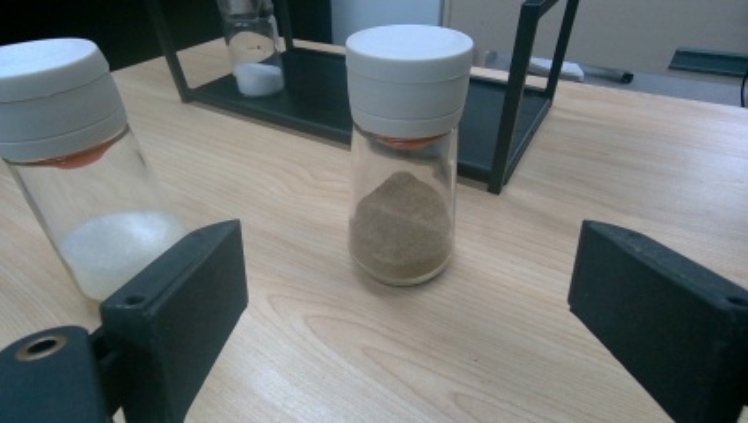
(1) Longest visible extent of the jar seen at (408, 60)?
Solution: 14.7 centimetres end to end.
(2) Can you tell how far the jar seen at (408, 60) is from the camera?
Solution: About 16.4 centimetres.
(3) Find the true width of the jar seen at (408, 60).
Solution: Around 5.6 centimetres across.
